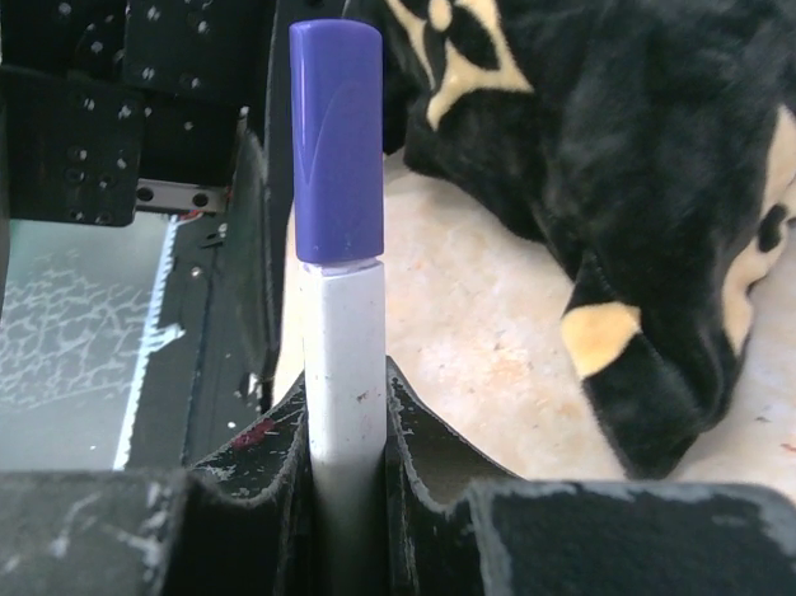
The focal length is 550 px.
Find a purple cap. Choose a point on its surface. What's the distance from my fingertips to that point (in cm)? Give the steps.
Where the fingertips would meet: at (354, 370), depth ~ 14.9 cm
Purple cap: at (336, 46), depth ~ 6.7 cm
Ahead = object depth - fingertip depth = 6.7 - 14.9 = -8.2 cm
Right of the fingertips ~ 0.0 cm
Down from the fingertips ~ -5.1 cm
Total distance = sqrt(ahead**2 + right**2 + down**2) = sqrt((-8.2)**2 + 0.0**2 + (-5.1)**2) = 9.7 cm
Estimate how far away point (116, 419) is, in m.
0.46
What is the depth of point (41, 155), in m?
0.17
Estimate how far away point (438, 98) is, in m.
0.38
